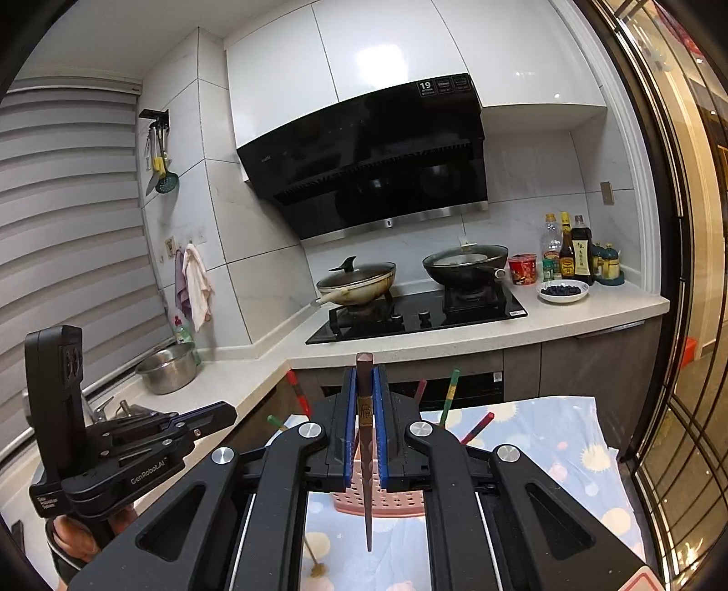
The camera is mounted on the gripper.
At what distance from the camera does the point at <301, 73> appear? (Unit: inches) Roughly 30.0 in.
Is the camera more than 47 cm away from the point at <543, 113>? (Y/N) Y.
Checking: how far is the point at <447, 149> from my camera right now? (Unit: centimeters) Roughly 86.1 cm.
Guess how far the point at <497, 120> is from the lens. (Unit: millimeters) Roughly 800 mm.
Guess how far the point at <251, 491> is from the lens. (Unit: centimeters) Roughly 6.2 cm.
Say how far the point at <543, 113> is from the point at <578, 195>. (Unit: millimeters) Roughly 479 mm.
